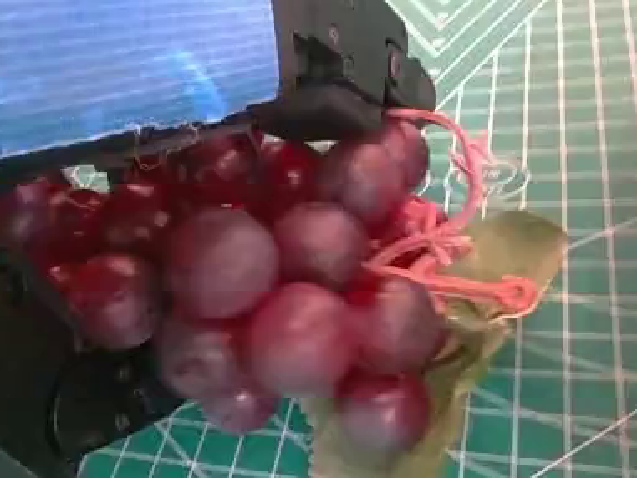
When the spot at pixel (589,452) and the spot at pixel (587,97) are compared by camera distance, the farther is the spot at pixel (587,97).
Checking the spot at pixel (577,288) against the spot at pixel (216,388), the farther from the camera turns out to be the spot at pixel (577,288).
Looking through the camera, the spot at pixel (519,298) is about 12cm away.
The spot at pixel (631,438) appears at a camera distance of 12cm.
